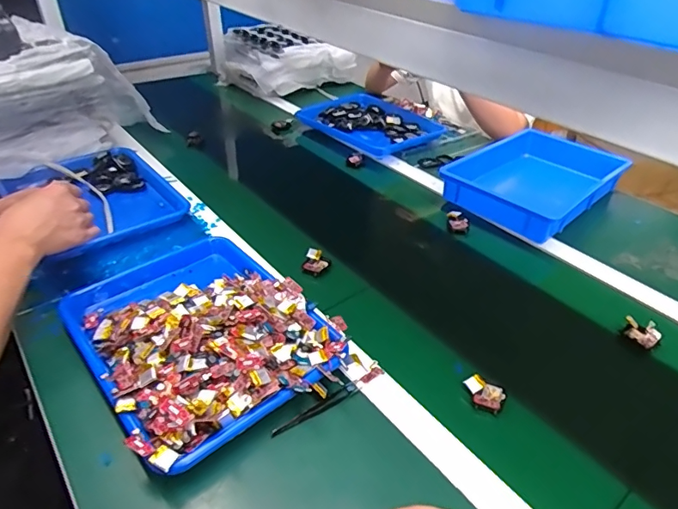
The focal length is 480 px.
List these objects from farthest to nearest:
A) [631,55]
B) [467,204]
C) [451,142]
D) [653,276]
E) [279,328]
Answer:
[451,142] → [467,204] → [653,276] → [279,328] → [631,55]

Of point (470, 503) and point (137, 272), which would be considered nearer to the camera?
point (470, 503)

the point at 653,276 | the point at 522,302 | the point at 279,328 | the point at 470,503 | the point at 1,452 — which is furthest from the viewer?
the point at 522,302

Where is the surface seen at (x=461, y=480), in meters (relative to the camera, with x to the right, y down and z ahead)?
(0.129, 0.236, 0.496)

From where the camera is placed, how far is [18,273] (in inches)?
23.01

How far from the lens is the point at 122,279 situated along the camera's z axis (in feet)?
2.31

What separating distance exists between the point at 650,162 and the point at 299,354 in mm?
2162

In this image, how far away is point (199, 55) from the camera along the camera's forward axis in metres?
1.98

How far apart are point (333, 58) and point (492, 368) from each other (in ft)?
3.33

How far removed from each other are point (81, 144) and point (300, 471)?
2.745 ft

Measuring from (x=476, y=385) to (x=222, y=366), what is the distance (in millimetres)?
290

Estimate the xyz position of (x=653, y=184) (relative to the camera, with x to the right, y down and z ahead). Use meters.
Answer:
(1.439, -0.320, 2.112)

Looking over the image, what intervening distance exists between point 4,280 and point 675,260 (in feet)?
3.17

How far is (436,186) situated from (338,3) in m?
0.65

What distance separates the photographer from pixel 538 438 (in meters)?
0.52

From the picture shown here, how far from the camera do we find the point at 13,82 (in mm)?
871

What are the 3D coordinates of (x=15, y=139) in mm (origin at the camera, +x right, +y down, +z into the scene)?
(-598, -213, 930)

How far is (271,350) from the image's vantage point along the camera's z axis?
0.56 metres

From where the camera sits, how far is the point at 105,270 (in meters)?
0.77

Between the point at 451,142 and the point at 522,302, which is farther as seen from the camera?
the point at 522,302

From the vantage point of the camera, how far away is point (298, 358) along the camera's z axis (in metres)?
0.57

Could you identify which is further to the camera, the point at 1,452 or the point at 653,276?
the point at 653,276

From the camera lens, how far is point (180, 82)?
158.6 centimetres
